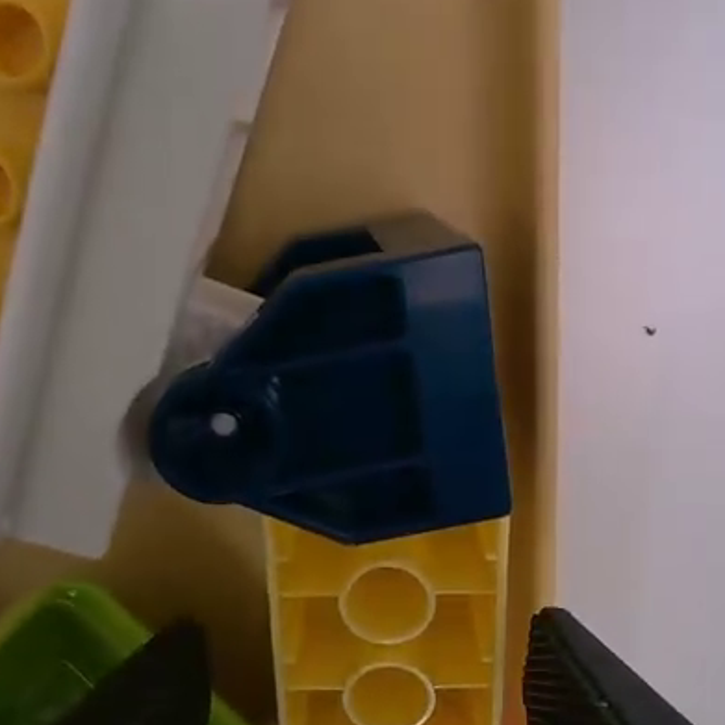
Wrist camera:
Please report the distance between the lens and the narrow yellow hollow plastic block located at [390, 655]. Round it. Approx. 10cm.
